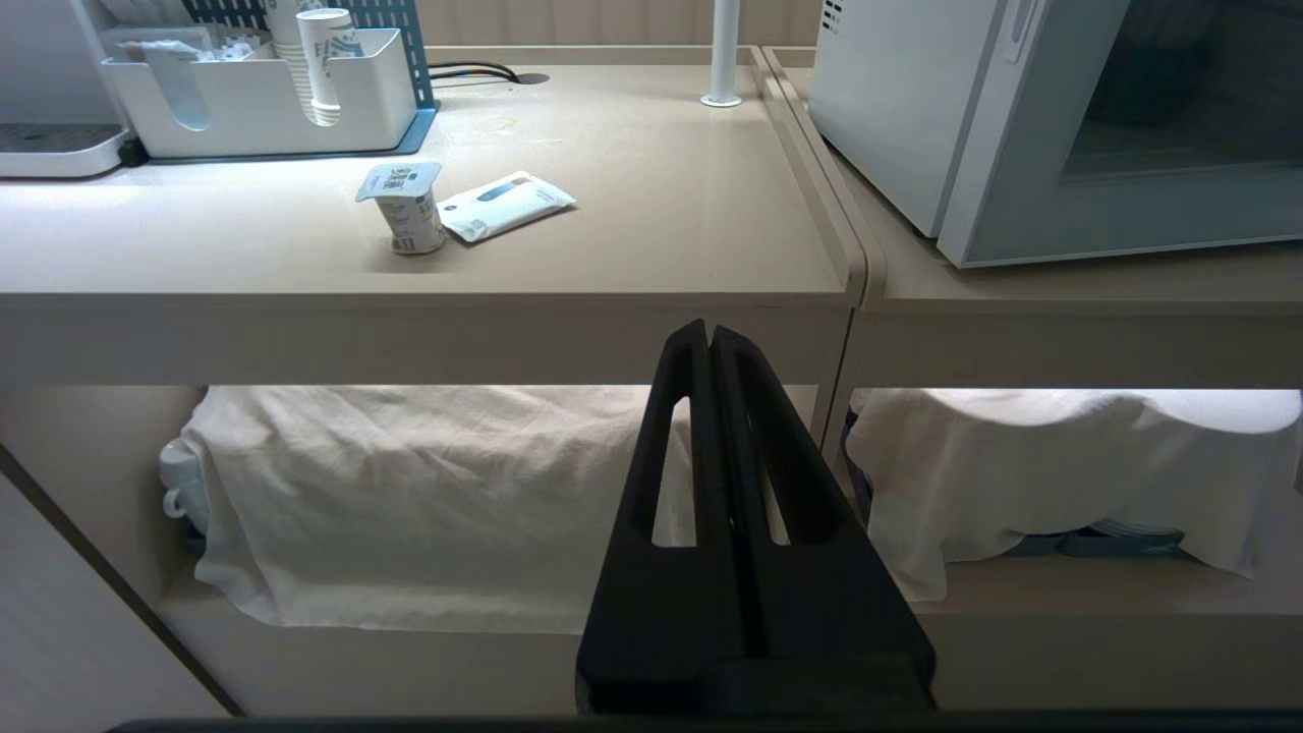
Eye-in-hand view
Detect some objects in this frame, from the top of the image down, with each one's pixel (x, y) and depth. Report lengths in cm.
white pole: [728, 29]; 84.5 cm
white plastic organizer bin: [253, 107]; 71.8 cm
white microwave oven: [1004, 131]; 47.0 cm
white sachet packet: [519, 198]; 65.2 cm
white cloth: [955, 474]; 81.9 cm
white cloth: [477, 508]; 84.4 cm

